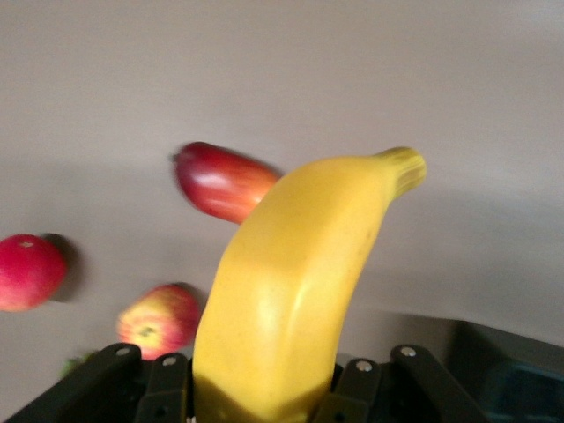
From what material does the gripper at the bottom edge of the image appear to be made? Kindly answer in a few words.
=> Black plastic, with metal screws
Please report the distance between the lens and the small apple at (159, 318).
=> 12.5 inches
The spot at pixel (239, 19) — depth?
=> 13.6 inches
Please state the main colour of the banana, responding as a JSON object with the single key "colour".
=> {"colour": "yellow"}
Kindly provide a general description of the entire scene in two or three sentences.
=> A black gripper at the bottom of the view appears to hold a large yellow banana upright close to the camera. Behind it, several reddish, fruit-like objects rest on a plain, light grey surface. A dark object is partly visible in the lower right corner, and the background is slightly blurred.
Range to the spot at pixel (397, 324)?
=> 13.8 inches
Need the camera-distance difference: the spot at (511, 379) minus the banana at (300, 283).
=> 6.8 inches
